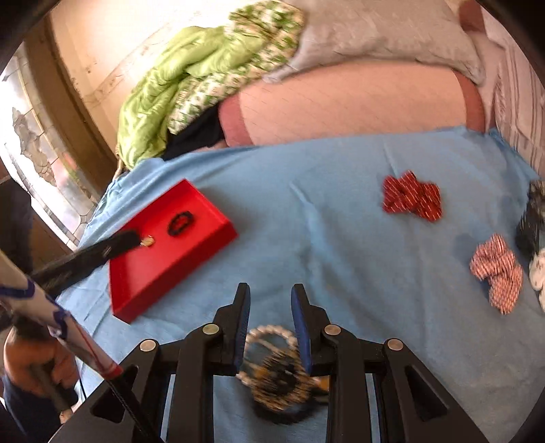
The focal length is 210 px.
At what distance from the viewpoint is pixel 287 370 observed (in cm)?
15.0

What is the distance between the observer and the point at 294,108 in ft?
1.490

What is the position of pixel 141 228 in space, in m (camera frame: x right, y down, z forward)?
(-0.297, -0.016, 0.422)

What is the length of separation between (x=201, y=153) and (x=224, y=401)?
22.85 inches

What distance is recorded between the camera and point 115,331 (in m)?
0.251

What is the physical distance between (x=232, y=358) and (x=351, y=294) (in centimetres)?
17.4

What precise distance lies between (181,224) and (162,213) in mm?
93

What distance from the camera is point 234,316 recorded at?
0.087 metres

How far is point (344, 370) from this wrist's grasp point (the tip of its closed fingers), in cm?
7.7

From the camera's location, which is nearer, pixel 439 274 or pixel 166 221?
pixel 439 274

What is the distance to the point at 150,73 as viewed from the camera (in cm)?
51.2

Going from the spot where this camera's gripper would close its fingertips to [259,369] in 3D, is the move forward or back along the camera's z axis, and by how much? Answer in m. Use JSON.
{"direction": "forward", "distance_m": 0.036}

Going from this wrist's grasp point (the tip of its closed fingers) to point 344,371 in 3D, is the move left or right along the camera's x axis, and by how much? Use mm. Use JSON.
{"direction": "right", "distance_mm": 24}

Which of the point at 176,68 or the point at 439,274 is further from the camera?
the point at 176,68

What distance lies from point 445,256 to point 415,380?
0.702 feet

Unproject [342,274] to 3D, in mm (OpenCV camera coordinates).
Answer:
(83, 44, 224)

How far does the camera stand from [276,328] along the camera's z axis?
0.659 ft

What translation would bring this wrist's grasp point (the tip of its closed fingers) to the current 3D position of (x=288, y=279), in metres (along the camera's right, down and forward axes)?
(0.022, 0.016, 0.113)

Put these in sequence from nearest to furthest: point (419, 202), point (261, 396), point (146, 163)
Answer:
1. point (261, 396)
2. point (419, 202)
3. point (146, 163)

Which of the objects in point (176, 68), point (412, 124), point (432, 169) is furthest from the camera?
point (176, 68)

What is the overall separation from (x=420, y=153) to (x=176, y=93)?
28.82 inches

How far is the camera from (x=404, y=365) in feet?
0.172

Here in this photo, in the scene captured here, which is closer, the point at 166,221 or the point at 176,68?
the point at 166,221

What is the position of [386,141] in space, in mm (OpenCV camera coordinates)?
(261, -209, 379)

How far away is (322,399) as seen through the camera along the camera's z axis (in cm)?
13.5

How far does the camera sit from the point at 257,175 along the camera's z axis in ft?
1.379

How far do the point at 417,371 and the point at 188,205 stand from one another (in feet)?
1.459
